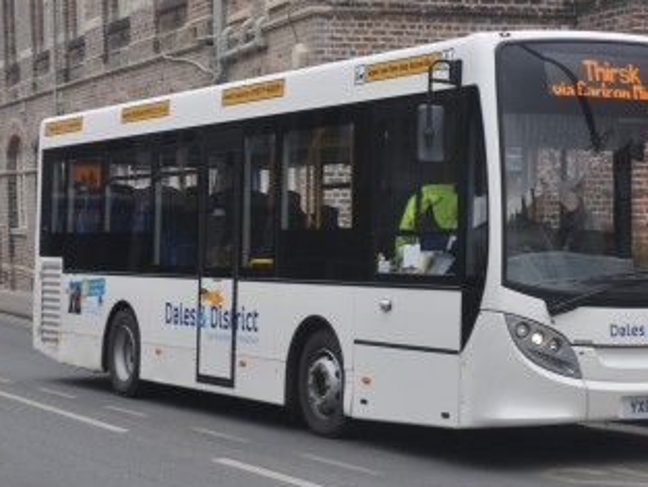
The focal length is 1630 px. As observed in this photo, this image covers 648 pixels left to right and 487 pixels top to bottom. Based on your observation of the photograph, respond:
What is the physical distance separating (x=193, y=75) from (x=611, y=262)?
19625 millimetres

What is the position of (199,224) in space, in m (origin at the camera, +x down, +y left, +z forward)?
(-0.18, 1.17, 15.41)

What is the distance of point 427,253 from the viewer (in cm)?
1183

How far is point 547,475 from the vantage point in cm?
1121

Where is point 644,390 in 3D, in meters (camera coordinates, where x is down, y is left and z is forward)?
(1.03, -2.25, 11.36)

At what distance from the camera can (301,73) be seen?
45.0 ft

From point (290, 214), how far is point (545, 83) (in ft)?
10.1

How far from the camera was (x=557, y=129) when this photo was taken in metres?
11.5

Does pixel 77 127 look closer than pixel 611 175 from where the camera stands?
No

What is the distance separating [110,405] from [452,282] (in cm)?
601

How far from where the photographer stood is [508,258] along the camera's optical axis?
11116 millimetres

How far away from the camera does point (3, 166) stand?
1822 inches

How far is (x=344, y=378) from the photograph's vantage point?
42.0 feet

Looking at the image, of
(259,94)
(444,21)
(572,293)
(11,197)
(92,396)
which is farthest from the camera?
(11,197)

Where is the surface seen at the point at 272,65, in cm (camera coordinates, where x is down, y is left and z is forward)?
(-287, 83, 2623)

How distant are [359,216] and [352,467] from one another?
2.09 metres

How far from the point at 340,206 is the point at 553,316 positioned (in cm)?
254

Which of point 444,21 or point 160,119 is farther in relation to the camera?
point 444,21

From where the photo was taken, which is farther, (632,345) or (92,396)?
(92,396)

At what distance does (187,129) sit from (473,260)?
5281 millimetres

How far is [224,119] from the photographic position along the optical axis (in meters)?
15.1

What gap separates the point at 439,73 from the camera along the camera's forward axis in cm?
1169

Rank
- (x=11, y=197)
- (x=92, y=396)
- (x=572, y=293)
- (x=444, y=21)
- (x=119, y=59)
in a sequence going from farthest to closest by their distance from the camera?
(x=11, y=197)
(x=119, y=59)
(x=444, y=21)
(x=92, y=396)
(x=572, y=293)
